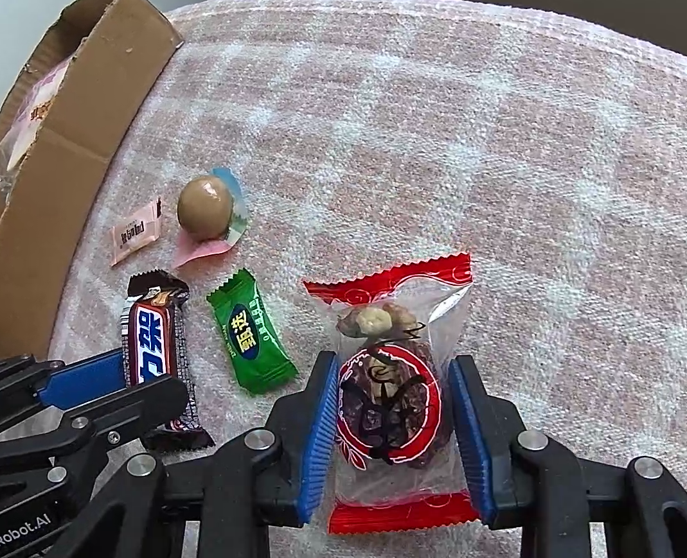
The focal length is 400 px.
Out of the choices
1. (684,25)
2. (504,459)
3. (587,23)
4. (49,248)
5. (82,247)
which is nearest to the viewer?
(504,459)

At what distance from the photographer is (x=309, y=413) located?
3.52 inches

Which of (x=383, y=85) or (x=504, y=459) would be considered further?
(x=383, y=85)

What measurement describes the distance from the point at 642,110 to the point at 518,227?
0.241 ft

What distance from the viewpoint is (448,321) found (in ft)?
0.35

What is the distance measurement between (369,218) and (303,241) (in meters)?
0.03

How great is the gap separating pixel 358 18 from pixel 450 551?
9.16 inches

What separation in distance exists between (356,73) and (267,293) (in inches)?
4.01

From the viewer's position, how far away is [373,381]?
0.10 meters

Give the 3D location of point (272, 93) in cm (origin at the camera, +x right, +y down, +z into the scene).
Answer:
(-3.6, -8.8, 17.4)

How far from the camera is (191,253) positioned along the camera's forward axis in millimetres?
166

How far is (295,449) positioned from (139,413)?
8.0 cm

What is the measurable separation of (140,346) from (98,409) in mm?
38

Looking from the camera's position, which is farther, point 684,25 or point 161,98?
point 684,25

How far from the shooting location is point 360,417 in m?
0.10

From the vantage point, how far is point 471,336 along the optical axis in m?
0.12

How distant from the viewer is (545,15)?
0.13 meters

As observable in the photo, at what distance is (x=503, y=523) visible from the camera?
62 millimetres

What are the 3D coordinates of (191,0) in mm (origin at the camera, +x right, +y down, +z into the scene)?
(-214, -361, 401)

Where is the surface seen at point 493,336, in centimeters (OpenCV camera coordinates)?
(4.8, 1.9, 12.0)

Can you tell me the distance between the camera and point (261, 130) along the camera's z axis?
171 millimetres

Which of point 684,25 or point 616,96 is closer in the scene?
point 616,96

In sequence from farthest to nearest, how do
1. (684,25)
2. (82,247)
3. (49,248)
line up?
(684,25)
(82,247)
(49,248)
